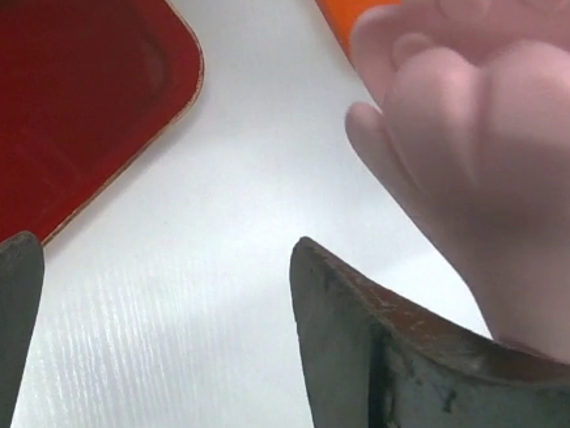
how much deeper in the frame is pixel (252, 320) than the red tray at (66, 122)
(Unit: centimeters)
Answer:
about 6.8 centimetres
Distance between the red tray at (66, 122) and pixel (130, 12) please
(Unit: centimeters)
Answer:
about 6.5 centimetres
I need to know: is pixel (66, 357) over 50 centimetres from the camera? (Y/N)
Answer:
N
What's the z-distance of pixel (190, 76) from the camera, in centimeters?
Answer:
about 28.8 centimetres
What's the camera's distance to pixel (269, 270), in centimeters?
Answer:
about 33.1 centimetres
